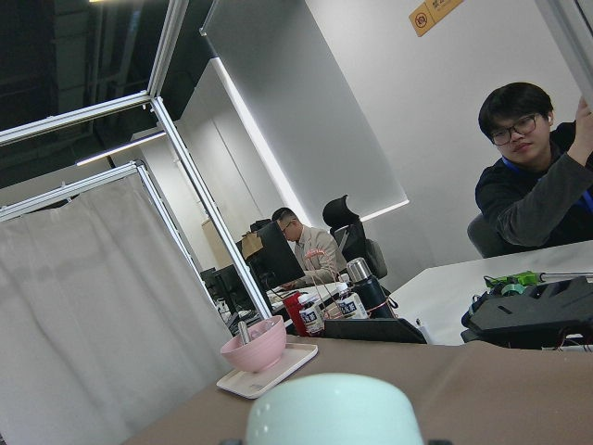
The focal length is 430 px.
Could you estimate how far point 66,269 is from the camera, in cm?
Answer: 175.6 centimeters
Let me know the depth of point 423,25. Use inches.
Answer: 107.7 inches
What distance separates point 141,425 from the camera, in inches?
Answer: 67.6 inches
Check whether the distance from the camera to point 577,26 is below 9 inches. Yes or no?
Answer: no
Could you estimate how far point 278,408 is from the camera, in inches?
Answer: 5.1 inches
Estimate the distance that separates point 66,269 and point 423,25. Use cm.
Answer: 247.7 centimeters
